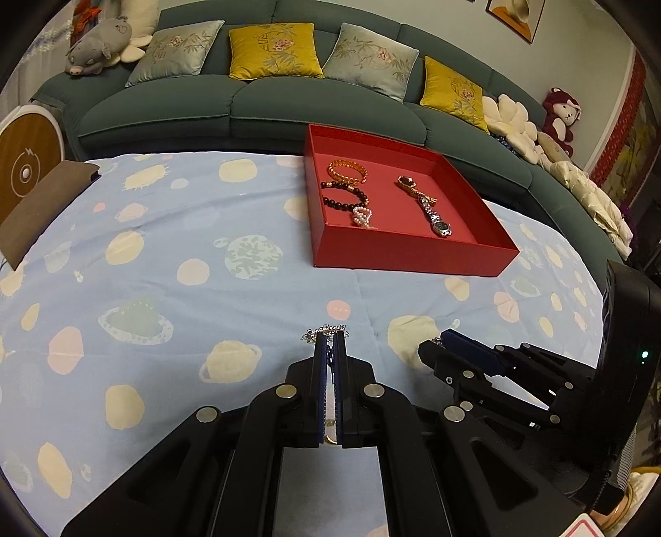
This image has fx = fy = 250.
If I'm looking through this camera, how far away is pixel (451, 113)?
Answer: 99.5 centimeters
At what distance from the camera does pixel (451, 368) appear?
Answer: 14.3 centimeters
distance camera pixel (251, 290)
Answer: 19.7 centimeters
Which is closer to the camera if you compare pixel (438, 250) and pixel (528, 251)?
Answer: Pixel (438, 250)
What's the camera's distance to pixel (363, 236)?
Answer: 19.9 centimeters
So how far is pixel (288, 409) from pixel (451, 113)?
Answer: 141.1 centimeters
